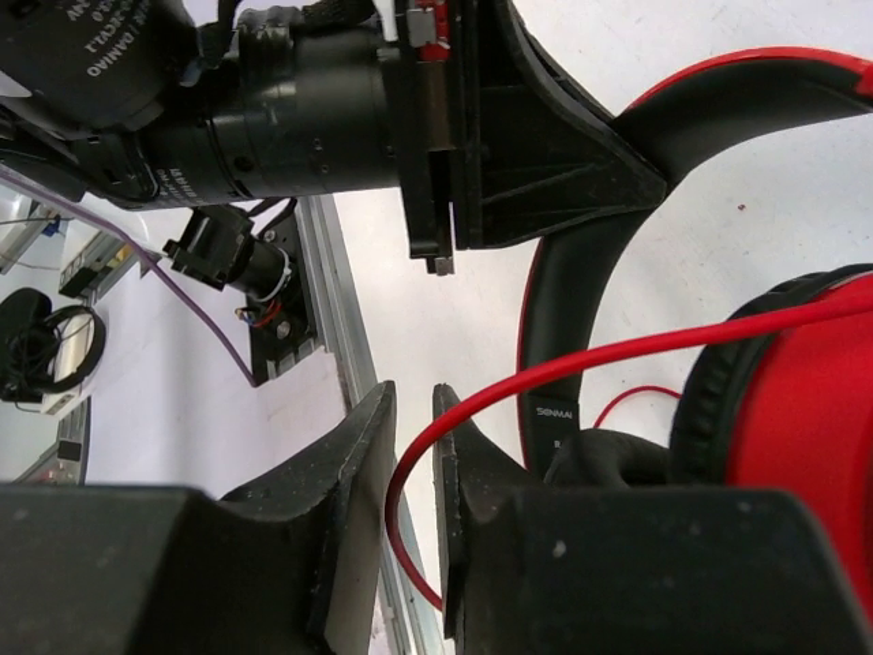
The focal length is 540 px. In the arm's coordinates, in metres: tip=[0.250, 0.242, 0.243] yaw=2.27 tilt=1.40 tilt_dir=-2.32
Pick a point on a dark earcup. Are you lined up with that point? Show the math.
Dark earcup: pixel (719, 375)
Going straight down, the gripper lands at: (551, 463)
Gap right in the picture ≈ 0.077 m
Gap up in the picture ≈ -0.013 m (measured in the arm's xy plane; from this camera angle, the point appears above the landing spot)
Picture right, in the arm's axes = (cos(yaw), sin(yaw)) = (cos(2.27), sin(2.27)) = (-0.644, 0.765)
Picture up, in the arm's axes = (-sin(yaw), cos(yaw)) = (-0.765, -0.644)
Move = gap right * picture right + gap up * picture up = 0.077 * (-0.644, 0.765) + (-0.013) * (-0.765, -0.644) = (-0.040, 0.067) m
Target = tip + move = (0.250, 0.242) + (-0.040, 0.067) = (0.210, 0.309) m
Length of the move = sqrt((-0.040)^2 + 0.067^2) = 0.078 m
Lined up (within 0.02 m)? 0.078 >= 0.02, so no
